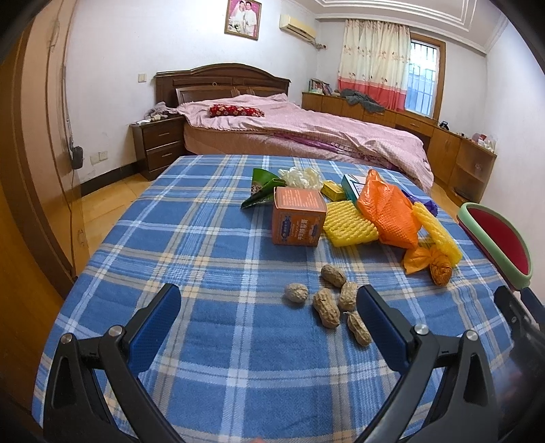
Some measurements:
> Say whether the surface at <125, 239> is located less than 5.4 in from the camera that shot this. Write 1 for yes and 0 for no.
0
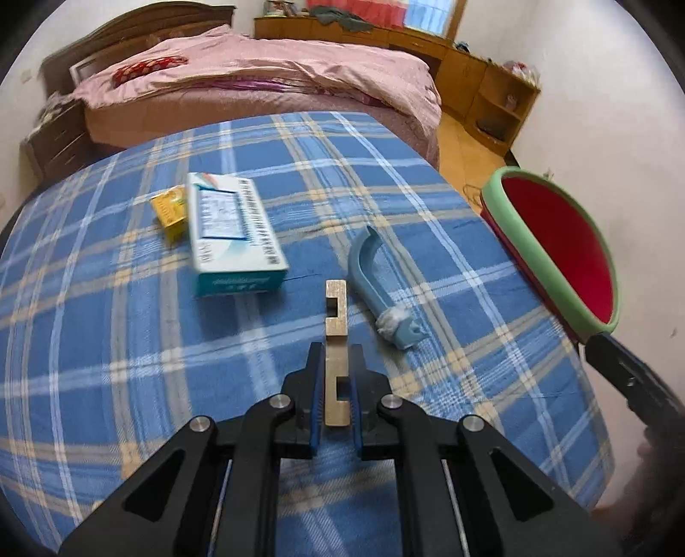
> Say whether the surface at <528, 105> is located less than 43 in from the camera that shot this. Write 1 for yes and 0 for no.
0
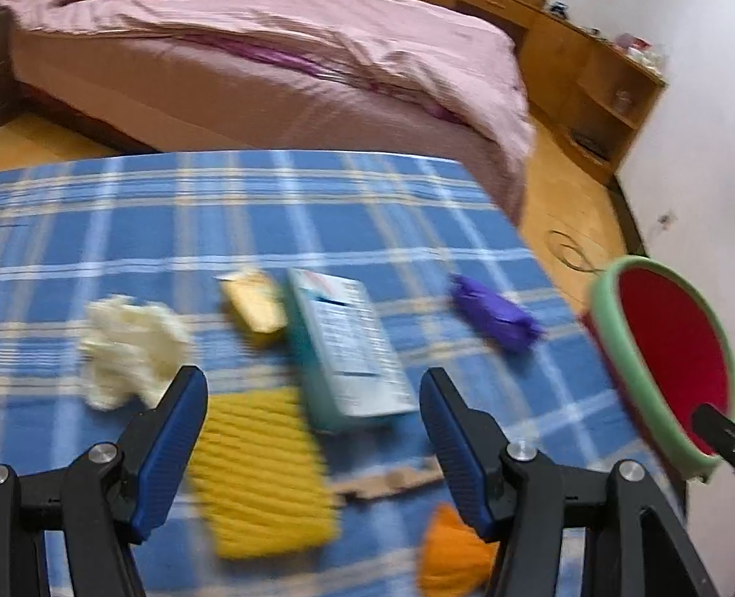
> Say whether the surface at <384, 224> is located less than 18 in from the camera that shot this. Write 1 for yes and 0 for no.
1
